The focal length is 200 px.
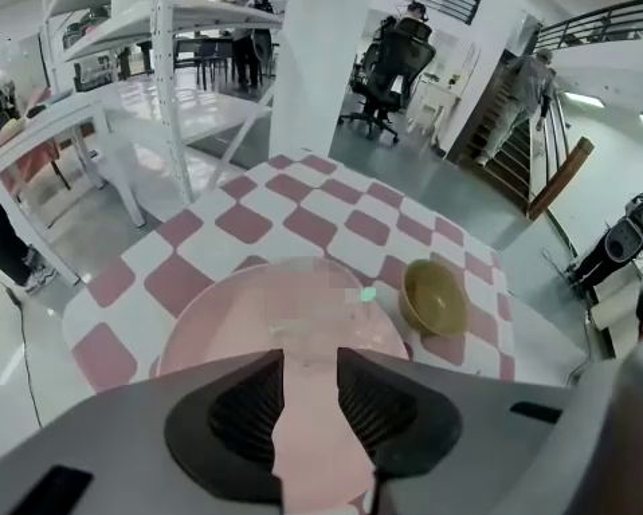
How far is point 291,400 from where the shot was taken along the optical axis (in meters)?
0.17

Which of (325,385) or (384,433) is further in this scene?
(325,385)

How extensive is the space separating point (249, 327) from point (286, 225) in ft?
0.57

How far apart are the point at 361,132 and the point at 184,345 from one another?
234.0cm

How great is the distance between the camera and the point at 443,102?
200.0 cm

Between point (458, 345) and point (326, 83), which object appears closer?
point (458, 345)

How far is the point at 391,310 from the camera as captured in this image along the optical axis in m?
0.28

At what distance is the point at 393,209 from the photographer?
0.43 m

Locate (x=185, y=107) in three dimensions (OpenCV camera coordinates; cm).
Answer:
(-61.1, -68.8, 67.8)

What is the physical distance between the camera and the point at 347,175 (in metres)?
0.47

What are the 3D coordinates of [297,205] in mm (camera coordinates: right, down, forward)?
(-44, -95, 361)

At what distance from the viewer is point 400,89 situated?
1424 mm

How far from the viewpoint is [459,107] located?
1.77 m

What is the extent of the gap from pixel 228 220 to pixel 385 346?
0.937 feet

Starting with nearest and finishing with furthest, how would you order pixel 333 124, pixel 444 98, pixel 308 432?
pixel 308 432 < pixel 333 124 < pixel 444 98

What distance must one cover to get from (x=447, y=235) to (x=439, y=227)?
2.6 centimetres

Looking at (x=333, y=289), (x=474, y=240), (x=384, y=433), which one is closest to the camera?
(x=384, y=433)

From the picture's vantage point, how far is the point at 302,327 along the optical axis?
226 millimetres

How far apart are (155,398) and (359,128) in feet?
8.14

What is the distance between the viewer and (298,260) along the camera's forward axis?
25.3 centimetres

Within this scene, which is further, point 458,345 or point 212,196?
point 212,196

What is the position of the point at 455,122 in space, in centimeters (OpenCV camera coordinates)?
(155.9, -152.4, 183.5)

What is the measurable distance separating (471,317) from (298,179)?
1.400 feet
